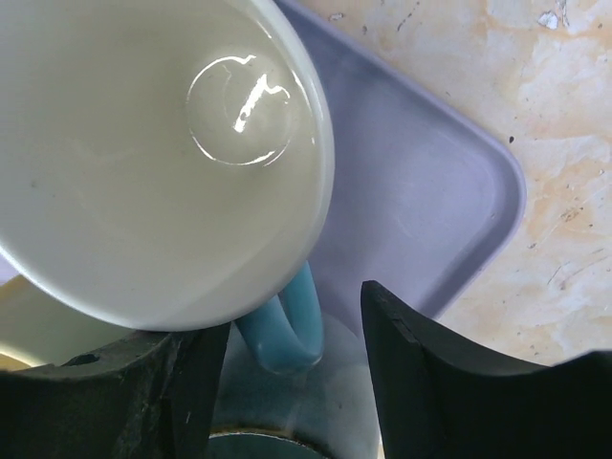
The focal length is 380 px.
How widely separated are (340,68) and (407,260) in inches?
3.84

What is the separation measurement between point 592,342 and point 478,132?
5.51 inches

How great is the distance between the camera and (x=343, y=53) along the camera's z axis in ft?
0.51

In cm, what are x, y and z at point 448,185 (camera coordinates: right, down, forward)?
(6.7, -2.2, 17.4)

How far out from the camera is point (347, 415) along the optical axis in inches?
5.20

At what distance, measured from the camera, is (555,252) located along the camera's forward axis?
7.33 inches

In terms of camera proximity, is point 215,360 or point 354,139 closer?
point 215,360

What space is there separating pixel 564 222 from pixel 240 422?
0.17 m

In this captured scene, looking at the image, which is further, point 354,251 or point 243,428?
point 354,251

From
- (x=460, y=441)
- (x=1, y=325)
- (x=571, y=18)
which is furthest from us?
(x=571, y=18)

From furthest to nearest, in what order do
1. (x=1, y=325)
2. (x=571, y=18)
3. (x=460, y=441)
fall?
(x=571, y=18) → (x=1, y=325) → (x=460, y=441)

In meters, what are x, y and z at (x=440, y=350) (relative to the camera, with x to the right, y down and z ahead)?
(0.028, 0.024, 0.076)

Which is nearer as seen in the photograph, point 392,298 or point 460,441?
point 460,441

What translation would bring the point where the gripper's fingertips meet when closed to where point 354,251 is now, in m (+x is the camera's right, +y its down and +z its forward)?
(0.028, -0.011, 0.043)

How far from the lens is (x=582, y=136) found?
0.538 ft

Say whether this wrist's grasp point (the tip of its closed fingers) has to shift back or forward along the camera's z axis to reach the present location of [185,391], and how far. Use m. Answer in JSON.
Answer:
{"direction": "back", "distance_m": 0.063}

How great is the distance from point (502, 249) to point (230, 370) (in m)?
0.14

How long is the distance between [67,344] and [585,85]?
22.0cm

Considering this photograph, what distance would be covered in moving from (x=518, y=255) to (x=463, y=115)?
78 millimetres

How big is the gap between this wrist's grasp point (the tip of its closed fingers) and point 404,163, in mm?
75

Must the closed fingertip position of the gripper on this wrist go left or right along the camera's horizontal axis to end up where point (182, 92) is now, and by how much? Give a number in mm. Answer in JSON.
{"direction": "left", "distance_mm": 38}

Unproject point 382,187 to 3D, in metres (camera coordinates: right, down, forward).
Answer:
(0.037, -0.021, 0.178)

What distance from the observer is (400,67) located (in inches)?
6.26

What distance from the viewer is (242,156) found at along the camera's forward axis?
0.14m

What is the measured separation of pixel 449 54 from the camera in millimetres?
156

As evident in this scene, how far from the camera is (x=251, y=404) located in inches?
4.67

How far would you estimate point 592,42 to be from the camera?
0.15 meters
